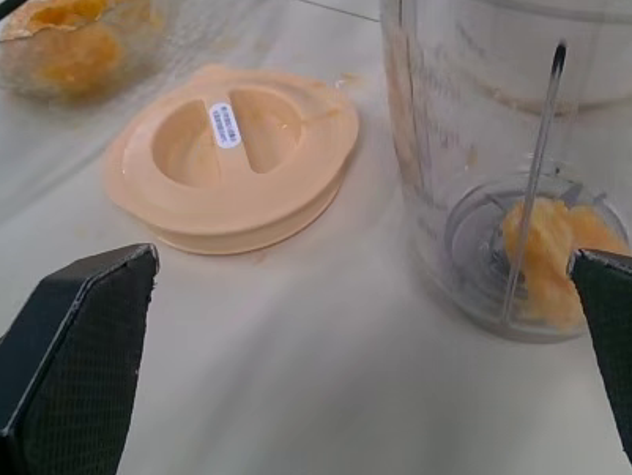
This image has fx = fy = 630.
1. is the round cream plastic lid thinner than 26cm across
Yes
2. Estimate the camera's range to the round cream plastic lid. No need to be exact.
31cm
